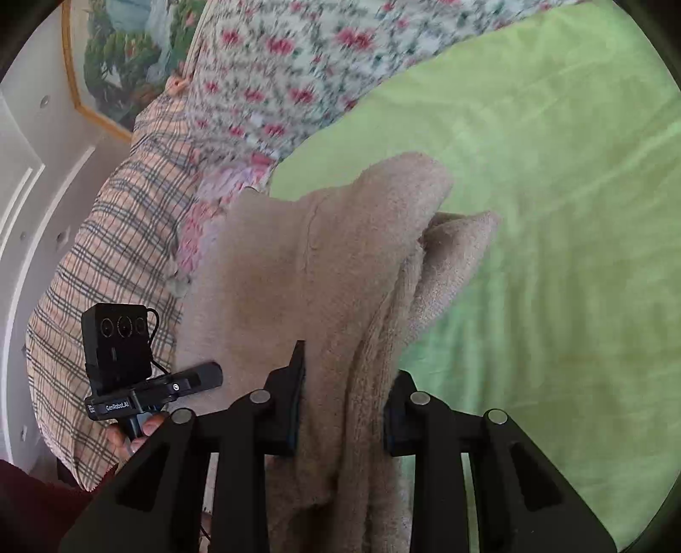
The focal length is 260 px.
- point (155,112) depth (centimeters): 58.4
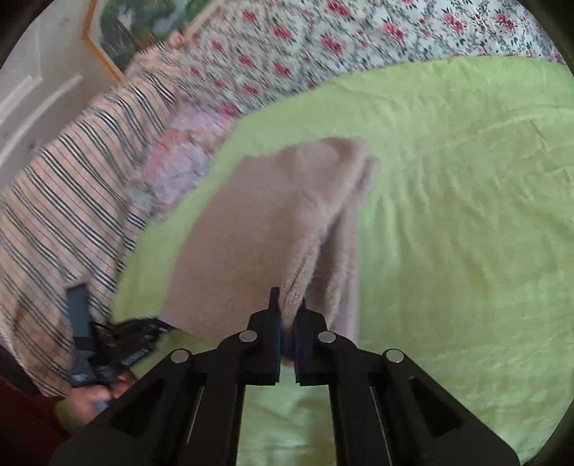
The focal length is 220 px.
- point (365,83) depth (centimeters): 35.3
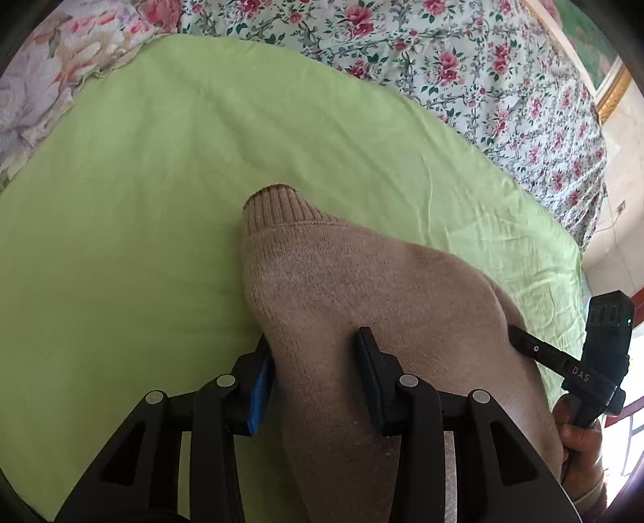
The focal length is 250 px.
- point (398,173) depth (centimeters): 23.4
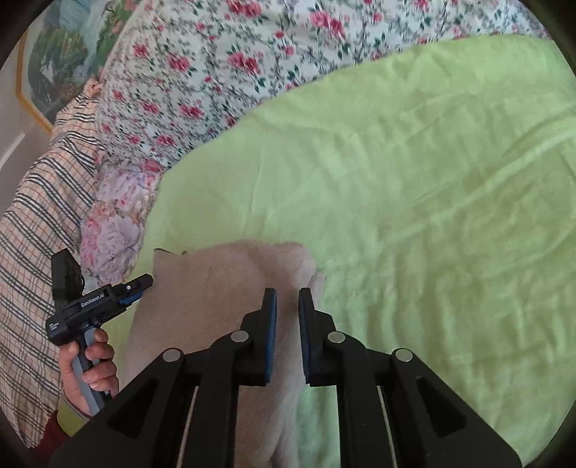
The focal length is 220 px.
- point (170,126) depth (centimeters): 40.6
